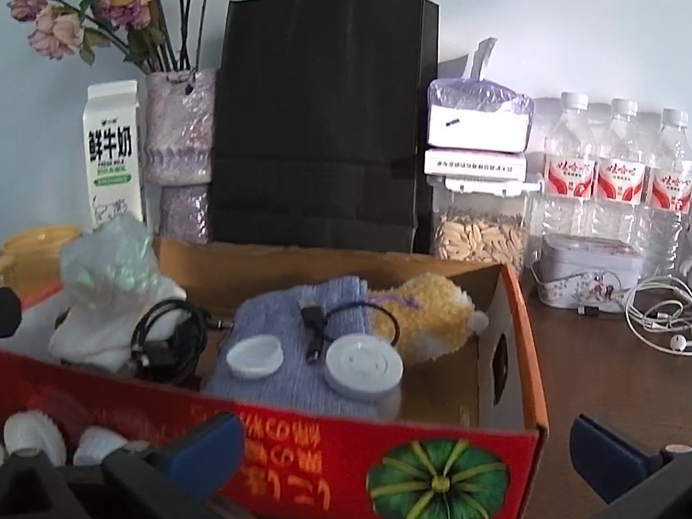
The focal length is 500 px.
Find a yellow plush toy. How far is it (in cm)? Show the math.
Location: (434, 318)
Endpoints: (410, 279), (453, 352)
Size in pixels = √((453 − 410)² + (352 − 279)²) = 85 px
True size ≈ 5.6 cm
Depth = focal length × true size ÷ size in pixels = 500 × 5.6 ÷ 85 = 32.9 cm
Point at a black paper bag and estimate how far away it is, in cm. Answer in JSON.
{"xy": [320, 114], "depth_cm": 52.5}
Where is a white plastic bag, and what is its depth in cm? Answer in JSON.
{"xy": [105, 277], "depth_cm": 24.5}
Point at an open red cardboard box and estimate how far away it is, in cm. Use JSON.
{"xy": [341, 478], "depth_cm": 20.2}
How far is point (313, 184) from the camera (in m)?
0.55
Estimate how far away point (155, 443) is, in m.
0.21
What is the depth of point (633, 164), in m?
0.53
